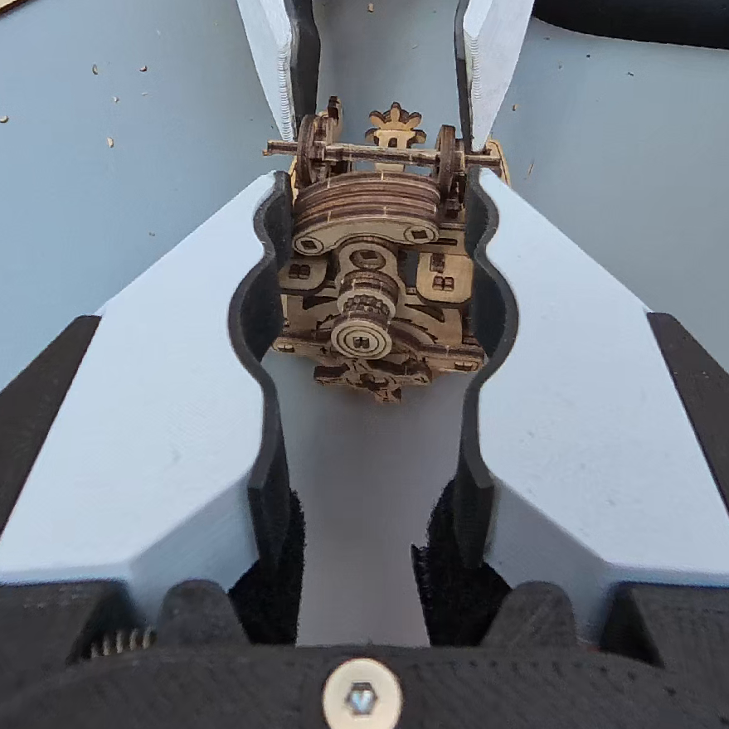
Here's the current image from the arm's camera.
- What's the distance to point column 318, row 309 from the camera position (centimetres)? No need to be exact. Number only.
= 15
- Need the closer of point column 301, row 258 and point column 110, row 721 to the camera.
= point column 110, row 721
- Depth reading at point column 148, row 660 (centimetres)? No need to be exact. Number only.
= 6
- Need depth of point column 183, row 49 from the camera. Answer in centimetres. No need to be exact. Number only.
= 18
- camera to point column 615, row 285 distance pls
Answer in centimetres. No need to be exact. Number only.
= 10
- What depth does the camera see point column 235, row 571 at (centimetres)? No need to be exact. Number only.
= 8
